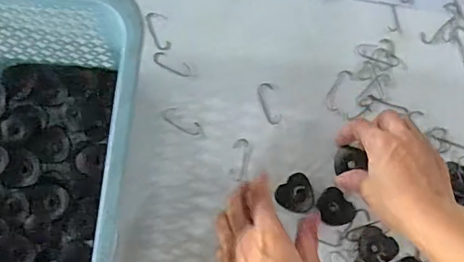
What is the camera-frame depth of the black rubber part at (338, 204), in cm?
45.7
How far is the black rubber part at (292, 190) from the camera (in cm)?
45.9
